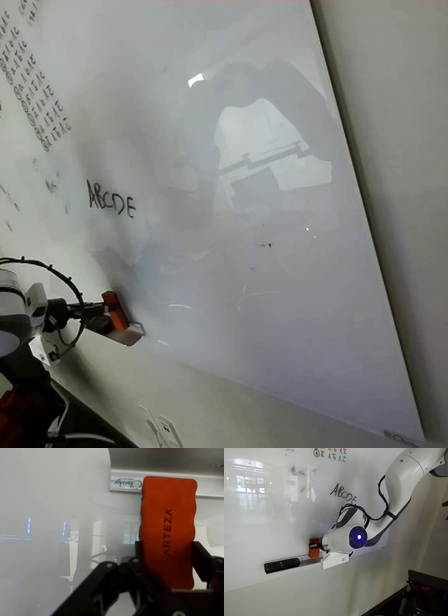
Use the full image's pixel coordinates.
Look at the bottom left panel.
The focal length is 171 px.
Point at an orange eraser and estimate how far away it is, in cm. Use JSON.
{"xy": [169, 527], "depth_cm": 16.5}
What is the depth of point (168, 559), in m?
0.163
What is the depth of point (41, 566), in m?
0.208
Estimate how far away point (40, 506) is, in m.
0.210
